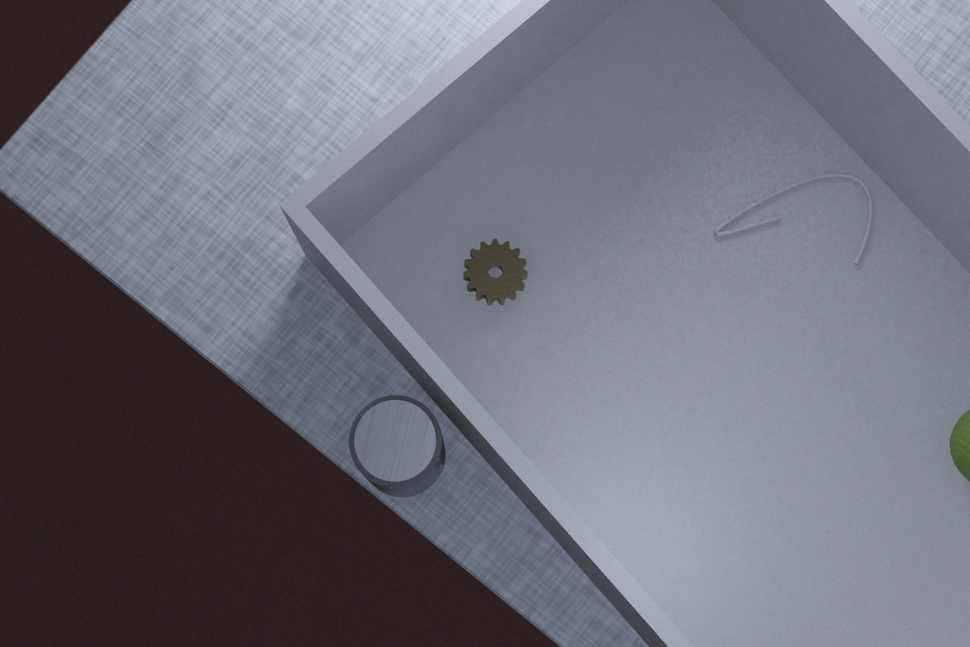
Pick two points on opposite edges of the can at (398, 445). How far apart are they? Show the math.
Physical size ≈ 6.5 cm
Opposite edges: (366, 478), (431, 413)
Size in the image = √((431 − 366)² + (478 − 413)²) = 92 px
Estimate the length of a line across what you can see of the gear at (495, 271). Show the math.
Physical size ≈ 4.8 cm
Opposite edges: (463, 274), (524, 270)
Size in the image = √((524 − 463)² + (274 − 270)²) = 61 px
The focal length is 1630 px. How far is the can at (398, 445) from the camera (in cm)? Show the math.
Distance from the camera = focal length × physical size / size in the image = 1630 × 6.5 / 92 = 115.2 cm
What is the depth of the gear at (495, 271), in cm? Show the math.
Distance from the camera = focal length × physical size / size in the image = 1630 × 4.8 / 61 = 128.3 cm
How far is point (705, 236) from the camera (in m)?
1.297
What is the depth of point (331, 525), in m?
2.175
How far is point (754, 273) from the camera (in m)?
1.292
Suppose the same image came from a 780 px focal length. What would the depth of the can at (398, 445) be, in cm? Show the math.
Distance from the camera = focal length × physical size / size in the image = 780 × 6.5 / 92 = 55.1 cm
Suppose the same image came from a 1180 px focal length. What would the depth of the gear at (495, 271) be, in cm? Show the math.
Distance from the camera = focal length × physical size / size in the image = 1180 × 4.8 / 61 = 92.9 cm
